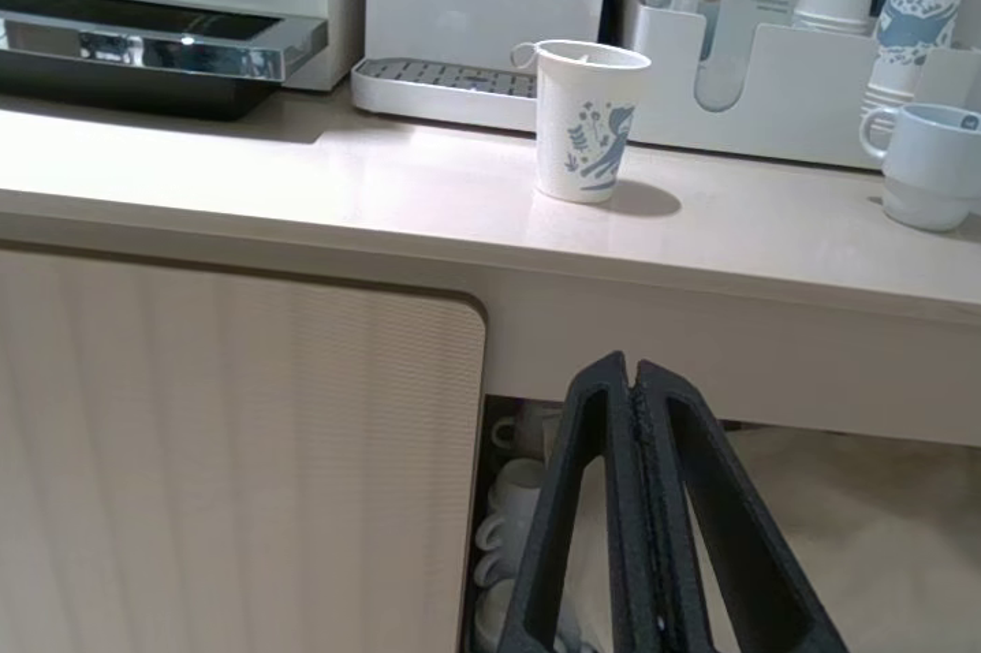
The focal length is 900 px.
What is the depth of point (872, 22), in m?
0.758
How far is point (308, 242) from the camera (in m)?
0.511
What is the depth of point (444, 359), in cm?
54.8
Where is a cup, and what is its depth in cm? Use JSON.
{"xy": [586, 71], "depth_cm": 53.5}
